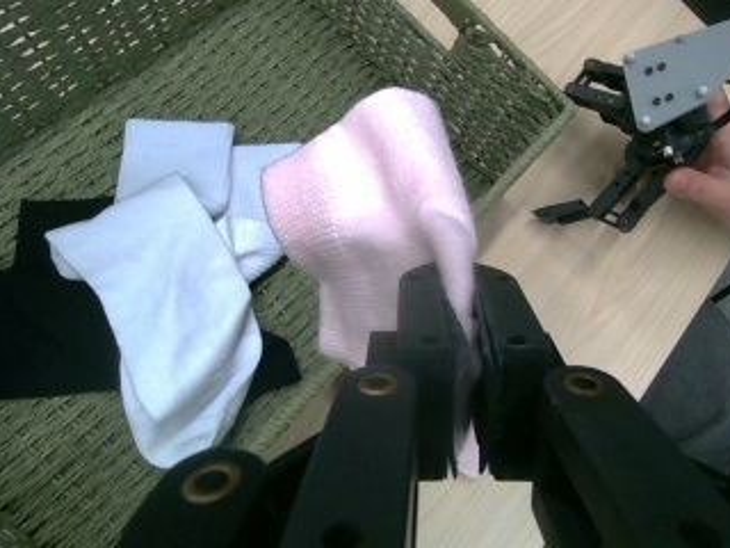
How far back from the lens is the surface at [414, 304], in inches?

Around 3.6 in

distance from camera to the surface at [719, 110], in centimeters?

Around 31.8 cm

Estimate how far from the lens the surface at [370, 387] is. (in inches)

Around 2.9 in

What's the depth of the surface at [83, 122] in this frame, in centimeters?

Around 35.0 cm

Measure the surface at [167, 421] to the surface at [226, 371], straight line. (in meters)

Around 0.041 m

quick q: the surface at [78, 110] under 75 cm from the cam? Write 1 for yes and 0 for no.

1

